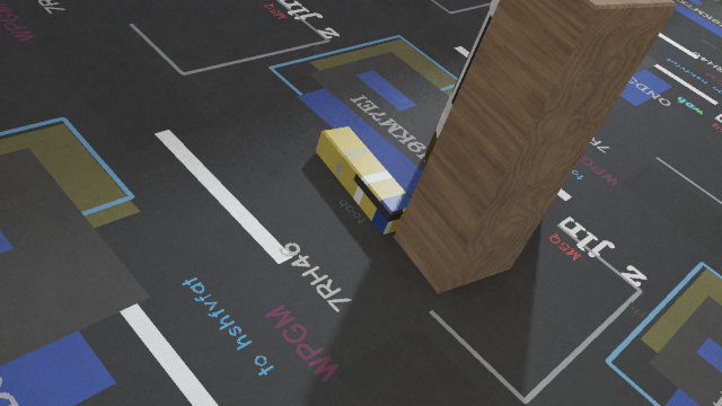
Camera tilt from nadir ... 50 degrees
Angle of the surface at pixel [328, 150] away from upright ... 1 degree
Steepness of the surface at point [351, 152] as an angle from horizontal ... 1 degree
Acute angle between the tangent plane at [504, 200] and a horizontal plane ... 90 degrees
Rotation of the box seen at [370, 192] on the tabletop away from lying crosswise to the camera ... 56 degrees
